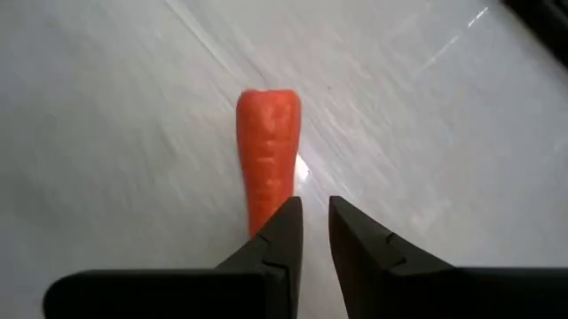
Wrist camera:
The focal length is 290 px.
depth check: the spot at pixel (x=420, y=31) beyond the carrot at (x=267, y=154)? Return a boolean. True
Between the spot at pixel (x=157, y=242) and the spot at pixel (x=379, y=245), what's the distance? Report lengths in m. They're about 0.161 meters apart.
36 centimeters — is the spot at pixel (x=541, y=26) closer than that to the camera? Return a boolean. True
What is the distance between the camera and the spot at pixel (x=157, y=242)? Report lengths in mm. Looks like 186 millimeters.
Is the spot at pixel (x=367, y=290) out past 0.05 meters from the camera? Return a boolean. True
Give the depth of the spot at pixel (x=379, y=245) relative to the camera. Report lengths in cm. About 6.8 centimeters from the camera.
